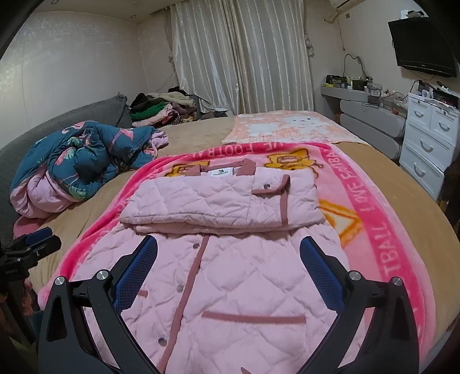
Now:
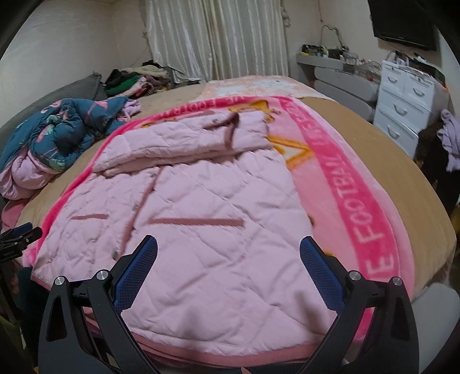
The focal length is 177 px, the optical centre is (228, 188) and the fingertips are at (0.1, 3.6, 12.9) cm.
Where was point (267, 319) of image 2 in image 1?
out of view
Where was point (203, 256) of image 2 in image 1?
[267, 355]
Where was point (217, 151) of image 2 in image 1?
[271, 227]
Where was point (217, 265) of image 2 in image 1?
[282, 361]
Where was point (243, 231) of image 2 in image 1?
[305, 328]
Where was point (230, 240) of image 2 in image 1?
[294, 338]
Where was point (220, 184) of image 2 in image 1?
[279, 272]
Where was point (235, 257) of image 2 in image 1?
[299, 353]
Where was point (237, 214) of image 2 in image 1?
[299, 310]
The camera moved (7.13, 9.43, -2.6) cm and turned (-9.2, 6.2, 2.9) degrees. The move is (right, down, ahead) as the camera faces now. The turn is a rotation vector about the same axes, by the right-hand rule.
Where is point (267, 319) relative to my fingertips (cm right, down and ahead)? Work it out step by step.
In image 1: out of view, so can't triangulate
Depth by eye ≈ 12.9 cm
Right of the camera ≈ 3.6 cm
Down from the camera ≈ 12.2 cm
Offset = (right, down, depth) - fingertips = (3.6, 12.2, 12.9) - (0.1, 3.6, 12.9) = (3.5, 8.6, 0.0) cm
Between the fingers? no
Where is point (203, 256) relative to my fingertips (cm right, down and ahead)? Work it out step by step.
In image 1: (267, 355)
Lens distortion: too large to triangulate
Depth by eye ≈ 19.7 cm
Right of the camera ≈ -3.0 cm
Down from the camera ≈ 8.0 cm
Offset = (right, down, depth) - fingertips = (-3.0, 8.0, 19.7) - (0.1, 3.6, 12.9) = (-3.1, 4.4, 6.8) cm
Between the fingers? no
